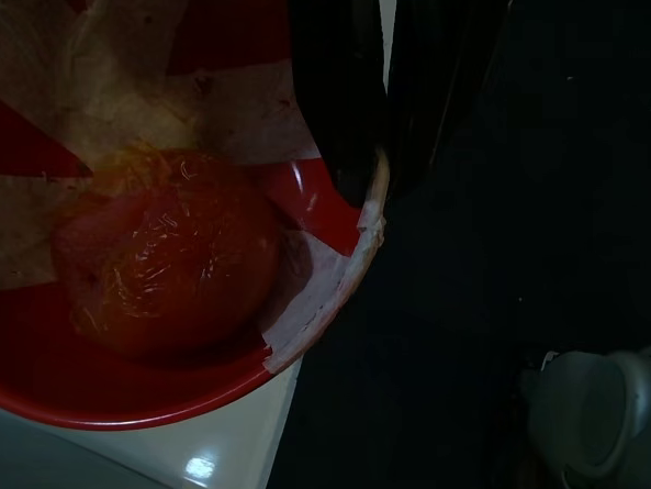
Give the depth of pixel [366, 363] relative to the camera.
=> 626 mm
Camera distance of pixel [136, 191]?
=> 136 mm
I need to know if the tomato near [166, 257] is closer than 200 mm to the camera. Write 1 for yes and 0 for no.
=> 1
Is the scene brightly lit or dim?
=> Dim, with dark shadows
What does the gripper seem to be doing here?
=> It seems to be gripping the rim of a dish, perhaps to hold or move it.
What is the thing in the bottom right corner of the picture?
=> A pale, rounded object, partly out of view
